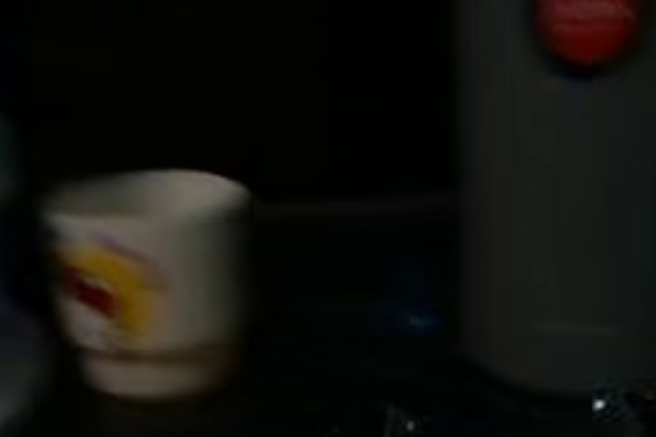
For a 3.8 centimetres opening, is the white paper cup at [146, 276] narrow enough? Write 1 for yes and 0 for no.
0
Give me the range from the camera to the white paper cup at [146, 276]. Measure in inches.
18 inches
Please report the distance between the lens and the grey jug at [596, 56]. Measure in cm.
42 centimetres
